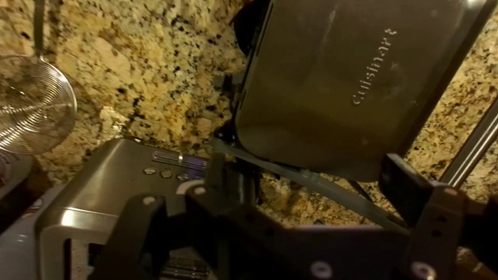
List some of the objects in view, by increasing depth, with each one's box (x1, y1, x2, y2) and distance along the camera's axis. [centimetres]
1. silver toaster: [235, 0, 496, 182]; 30.7 cm
2. metal rod: [33, 0, 45, 58]; 38.6 cm
3. metal spiral strainer: [0, 0, 77, 154]; 45.1 cm

